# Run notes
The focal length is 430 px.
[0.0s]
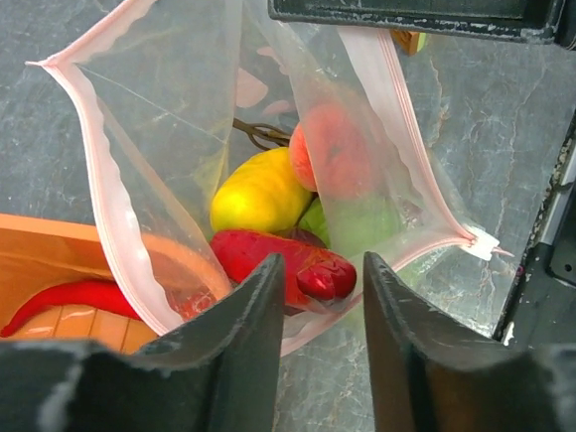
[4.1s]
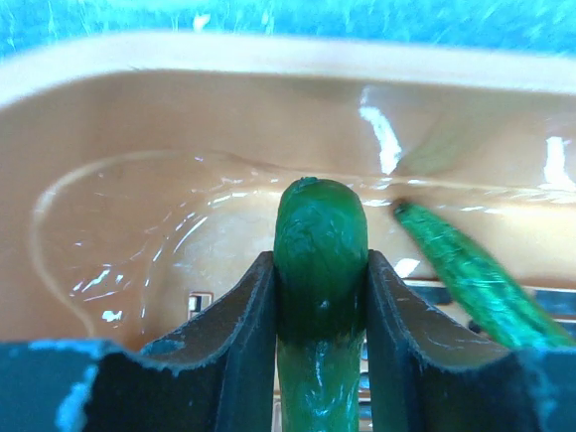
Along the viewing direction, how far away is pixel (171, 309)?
Estimated at 22.8 cm.
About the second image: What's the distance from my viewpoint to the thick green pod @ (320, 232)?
Depth: 11.9 cm.
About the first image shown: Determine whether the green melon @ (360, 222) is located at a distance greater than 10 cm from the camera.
yes
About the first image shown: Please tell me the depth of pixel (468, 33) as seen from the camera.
Close to 11.0 cm.
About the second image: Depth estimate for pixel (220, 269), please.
About 22.9 cm from the camera.
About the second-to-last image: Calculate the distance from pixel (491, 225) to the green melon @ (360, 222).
My estimate is 23.6 cm.
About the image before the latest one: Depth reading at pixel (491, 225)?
It's 37.2 cm away.
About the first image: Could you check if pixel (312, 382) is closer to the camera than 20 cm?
no
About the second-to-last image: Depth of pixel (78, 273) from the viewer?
I'd estimate 36.3 cm.
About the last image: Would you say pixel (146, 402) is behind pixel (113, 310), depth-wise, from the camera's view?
no
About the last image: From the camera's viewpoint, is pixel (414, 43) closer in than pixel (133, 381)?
no
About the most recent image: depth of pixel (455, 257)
It's about 21.4 cm away.
